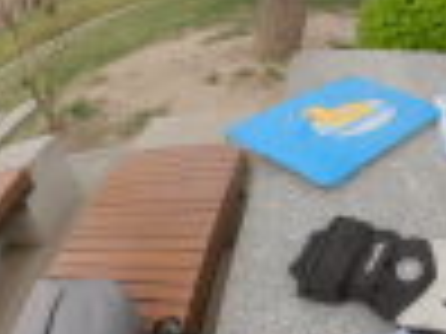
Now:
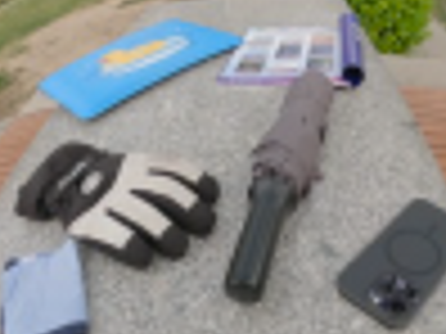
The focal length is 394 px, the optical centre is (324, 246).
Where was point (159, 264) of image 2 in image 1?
out of view
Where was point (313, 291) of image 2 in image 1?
out of view
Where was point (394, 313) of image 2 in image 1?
out of view
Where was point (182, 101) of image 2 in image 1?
[421, 177]
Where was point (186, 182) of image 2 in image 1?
out of view
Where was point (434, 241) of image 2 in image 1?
out of view
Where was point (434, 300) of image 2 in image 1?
out of view
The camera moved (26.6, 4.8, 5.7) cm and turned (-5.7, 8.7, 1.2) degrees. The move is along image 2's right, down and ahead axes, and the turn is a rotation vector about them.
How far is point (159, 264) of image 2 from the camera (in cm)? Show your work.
Same point in image 1: out of view, so can't triangulate
Depth ~ 33.6 cm
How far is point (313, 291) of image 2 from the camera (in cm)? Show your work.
Same point in image 1: out of view, so can't triangulate
Depth ~ 33.0 cm
